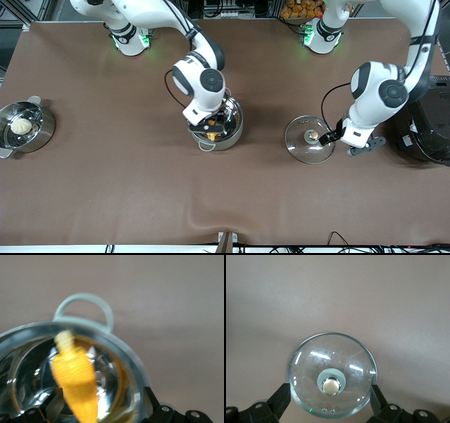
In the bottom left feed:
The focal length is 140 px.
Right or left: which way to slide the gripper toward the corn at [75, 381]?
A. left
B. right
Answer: A
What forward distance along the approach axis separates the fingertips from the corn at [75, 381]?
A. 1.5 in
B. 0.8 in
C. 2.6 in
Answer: B
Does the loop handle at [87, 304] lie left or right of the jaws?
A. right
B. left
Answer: B
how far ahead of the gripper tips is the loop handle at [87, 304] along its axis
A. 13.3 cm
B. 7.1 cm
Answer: A
